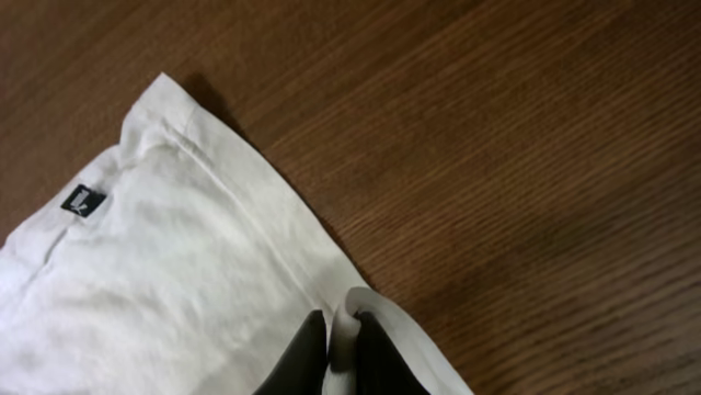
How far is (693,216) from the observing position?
11.4 centimetres

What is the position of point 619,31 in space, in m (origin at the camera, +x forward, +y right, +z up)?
(0.128, 0.099, 0.060)

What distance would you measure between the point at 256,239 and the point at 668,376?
0.511 feet

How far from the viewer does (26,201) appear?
21.7 cm

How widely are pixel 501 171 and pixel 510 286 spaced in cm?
4.3

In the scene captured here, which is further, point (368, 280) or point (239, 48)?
point (239, 48)

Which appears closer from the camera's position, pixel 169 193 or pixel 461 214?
pixel 461 214

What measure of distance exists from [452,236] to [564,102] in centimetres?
6.4

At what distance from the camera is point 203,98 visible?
0.185 metres

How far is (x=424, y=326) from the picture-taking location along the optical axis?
5.34 inches

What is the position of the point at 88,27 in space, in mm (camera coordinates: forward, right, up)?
(221, -163, 105)

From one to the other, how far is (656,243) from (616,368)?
43 mm

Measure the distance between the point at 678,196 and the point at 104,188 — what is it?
0.249 meters

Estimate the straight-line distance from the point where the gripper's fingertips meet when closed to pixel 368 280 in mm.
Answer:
51

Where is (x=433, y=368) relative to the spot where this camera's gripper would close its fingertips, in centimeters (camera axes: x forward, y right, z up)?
(3.7, 3.2, -2.9)

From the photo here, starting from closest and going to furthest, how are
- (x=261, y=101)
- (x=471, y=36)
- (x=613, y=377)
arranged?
1. (x=613, y=377)
2. (x=471, y=36)
3. (x=261, y=101)

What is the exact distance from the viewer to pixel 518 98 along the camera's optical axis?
136 mm

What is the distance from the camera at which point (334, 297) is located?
0.148 meters

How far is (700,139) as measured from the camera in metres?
0.117

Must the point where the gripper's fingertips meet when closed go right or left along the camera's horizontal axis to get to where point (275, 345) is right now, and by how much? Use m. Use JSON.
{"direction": "left", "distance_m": 0.031}

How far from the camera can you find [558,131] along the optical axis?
0.427 feet

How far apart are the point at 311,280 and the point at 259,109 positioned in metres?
0.085

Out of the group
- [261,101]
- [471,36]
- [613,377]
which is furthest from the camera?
[261,101]

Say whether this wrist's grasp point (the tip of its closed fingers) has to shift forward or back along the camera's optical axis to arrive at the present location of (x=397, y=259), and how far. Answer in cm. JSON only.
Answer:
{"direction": "forward", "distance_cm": 4.8}

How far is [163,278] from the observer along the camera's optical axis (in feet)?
0.578

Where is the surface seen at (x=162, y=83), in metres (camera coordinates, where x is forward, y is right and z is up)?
(0.181, -0.095, 0.058)

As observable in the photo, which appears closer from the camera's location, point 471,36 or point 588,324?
point 588,324
